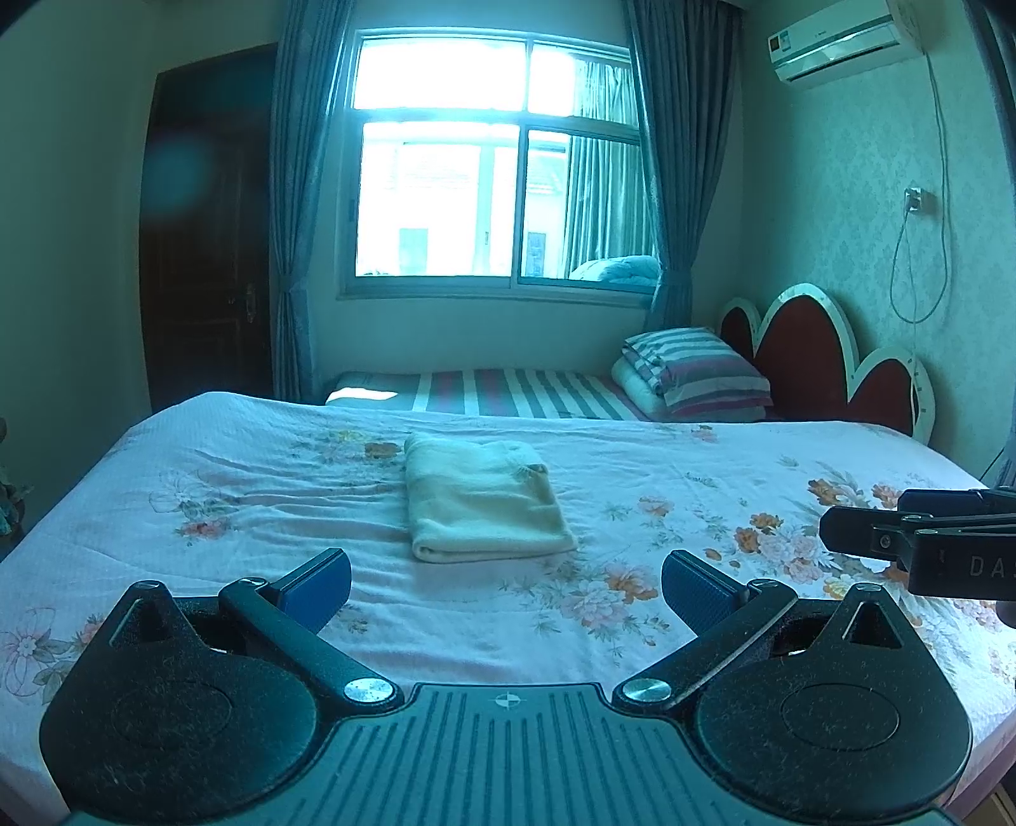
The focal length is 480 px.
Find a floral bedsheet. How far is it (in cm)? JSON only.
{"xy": [254, 508], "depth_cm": 56.0}
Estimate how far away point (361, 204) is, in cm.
212.4
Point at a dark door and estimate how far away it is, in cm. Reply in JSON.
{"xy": [204, 254], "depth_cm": 196.6}
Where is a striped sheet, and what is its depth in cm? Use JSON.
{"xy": [508, 391], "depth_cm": 211.4}
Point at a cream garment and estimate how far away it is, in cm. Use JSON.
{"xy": [484, 502], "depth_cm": 57.6}
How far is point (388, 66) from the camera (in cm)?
184.4
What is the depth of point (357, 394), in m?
1.956
